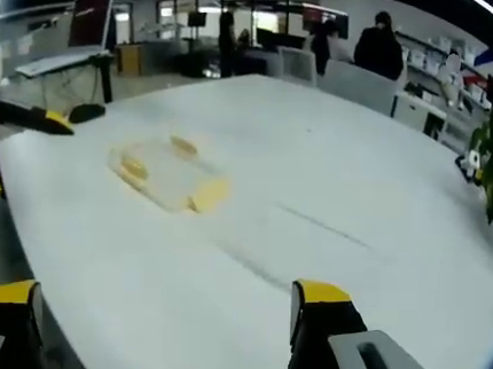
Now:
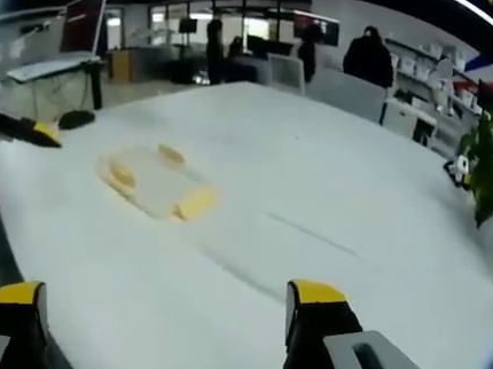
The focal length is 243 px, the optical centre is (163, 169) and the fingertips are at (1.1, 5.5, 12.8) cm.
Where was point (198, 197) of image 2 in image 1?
[211, 189]
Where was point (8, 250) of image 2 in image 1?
[18, 245]
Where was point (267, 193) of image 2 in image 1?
[281, 185]
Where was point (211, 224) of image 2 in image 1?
[225, 216]
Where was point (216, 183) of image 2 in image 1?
[229, 175]
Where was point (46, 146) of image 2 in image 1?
[58, 134]
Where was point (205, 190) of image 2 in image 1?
[218, 182]
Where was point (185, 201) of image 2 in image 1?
[198, 193]
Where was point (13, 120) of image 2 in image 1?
[23, 110]
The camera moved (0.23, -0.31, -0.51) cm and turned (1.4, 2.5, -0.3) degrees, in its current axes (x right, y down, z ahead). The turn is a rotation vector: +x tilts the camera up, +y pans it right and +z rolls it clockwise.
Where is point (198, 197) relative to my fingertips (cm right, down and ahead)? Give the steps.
In image 1: (211, 189)
Lens distortion: small
Corrected for the turn = (211, 189) rotated by (-1.4, -2.5, 0.3) degrees = (200, 195)
Disparity in x = 200 - 198 = 2 px, too small to triangulate
Estimated depth ≈ 32.2 cm
Right of the camera = (x - centre x) * depth / focal length = (198 - 163) * 32.2 / 243 = 4.6 cm
Down from the camera = (y - centre y) * depth / focal length = (197 - 169) * 32.2 / 243 = 3.7 cm
Offset = (right, down, depth) - fingertips = (4.6, 3.7, 32.2) - (1.1, 5.5, 12.8) = (3.5, -1.8, 19.4) cm
Between the fingers? no
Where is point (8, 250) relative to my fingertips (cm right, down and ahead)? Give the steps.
In image 1: (18, 245)
Lens distortion: too large to triangulate
Estimated depth ≈ 24.0 cm
Right of the camera ≈ -18.9 cm
Down from the camera ≈ 9.9 cm
Offset = (right, down, depth) - fingertips = (-18.9, 9.9, 24.0) - (1.1, 5.5, 12.8) = (-20.0, 4.4, 11.2) cm
Between the fingers? no
